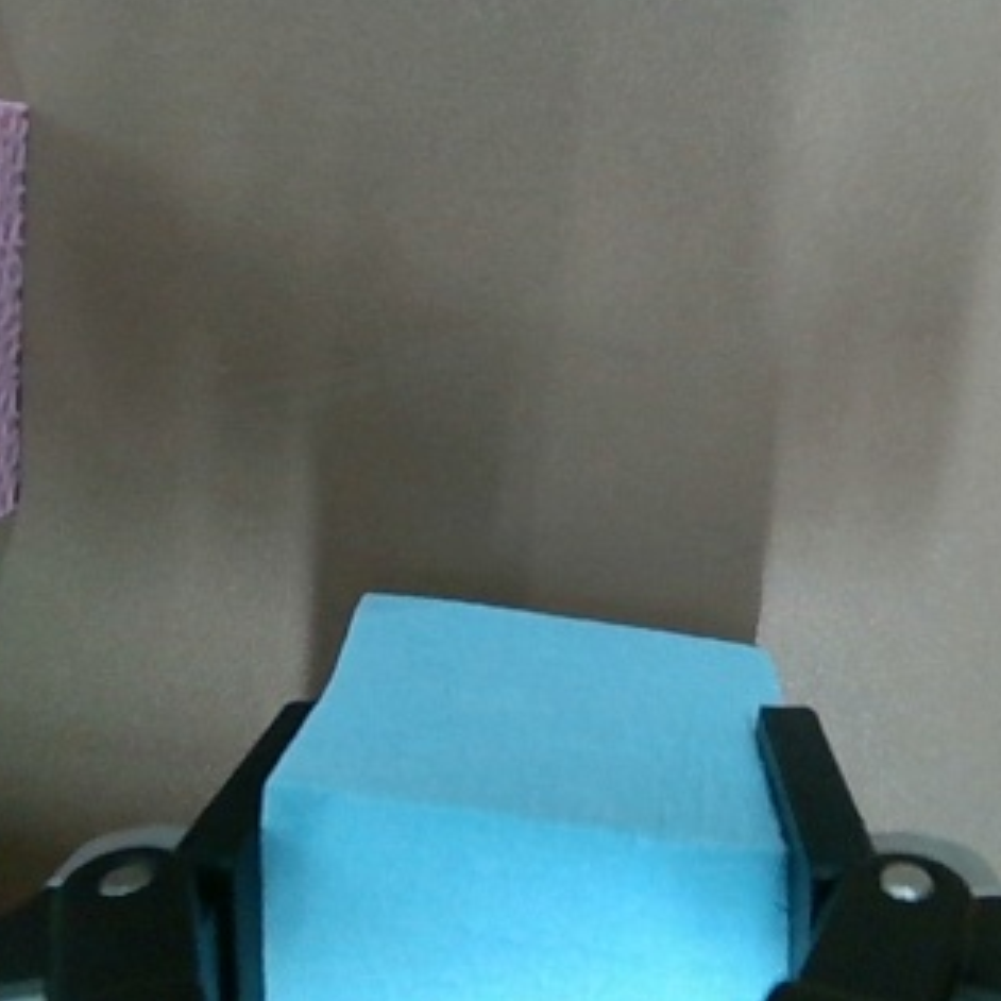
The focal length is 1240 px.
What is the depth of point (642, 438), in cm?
18.3
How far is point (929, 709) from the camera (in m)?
0.189
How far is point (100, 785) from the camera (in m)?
0.189
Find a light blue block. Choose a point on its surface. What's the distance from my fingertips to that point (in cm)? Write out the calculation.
Where the fingertips would meet: at (547, 812), depth ≈ 16.4 cm
Light blue block: at (527, 855), depth ≈ 12.2 cm
Forward = object depth − fingertip depth = 12.2 − 16.4 = -4.2 cm
Right of the fingertips ≈ 0.1 cm
Down from the fingertips ≈ -1.2 cm
Distance = √(forward² + right² + down²) = √((-4.2)² + 0.1² + (-1.2)²) = 4.4 cm
